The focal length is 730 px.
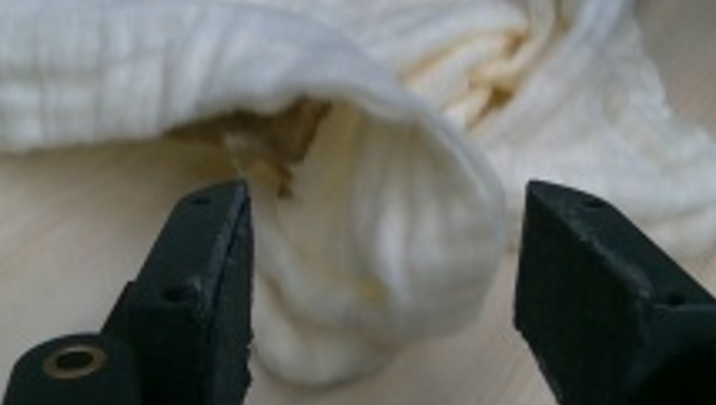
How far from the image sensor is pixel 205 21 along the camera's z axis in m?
0.144

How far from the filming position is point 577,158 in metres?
0.183

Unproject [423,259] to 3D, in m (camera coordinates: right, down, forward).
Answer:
(0.011, 0.010, 0.125)

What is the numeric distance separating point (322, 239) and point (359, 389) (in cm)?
3.4

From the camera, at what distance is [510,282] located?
17.1cm

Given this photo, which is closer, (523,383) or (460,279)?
(460,279)

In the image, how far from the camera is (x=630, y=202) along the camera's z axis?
17.9cm

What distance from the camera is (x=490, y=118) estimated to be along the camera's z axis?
17.5cm

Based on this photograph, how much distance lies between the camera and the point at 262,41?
0.457ft

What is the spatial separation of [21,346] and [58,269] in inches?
0.73

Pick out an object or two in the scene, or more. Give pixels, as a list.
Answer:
- cloth (286, 8)

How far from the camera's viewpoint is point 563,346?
0.090 metres

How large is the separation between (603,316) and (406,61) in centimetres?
10.7

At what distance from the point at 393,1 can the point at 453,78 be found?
5.2 centimetres

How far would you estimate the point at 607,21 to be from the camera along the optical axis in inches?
6.51

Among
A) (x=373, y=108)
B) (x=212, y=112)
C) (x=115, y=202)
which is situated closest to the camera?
(x=373, y=108)

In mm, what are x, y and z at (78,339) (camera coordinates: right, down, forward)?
(-28, 14, 72)

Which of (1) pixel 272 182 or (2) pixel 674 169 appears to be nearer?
(1) pixel 272 182
